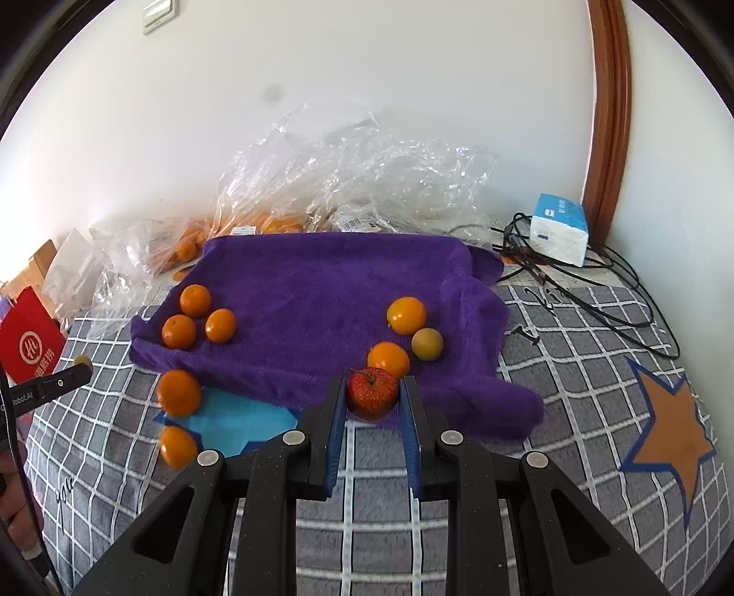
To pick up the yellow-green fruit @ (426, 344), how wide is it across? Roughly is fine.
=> I'd say 26 millimeters.
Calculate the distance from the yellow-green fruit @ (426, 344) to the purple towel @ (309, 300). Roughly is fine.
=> Around 139 millimeters.
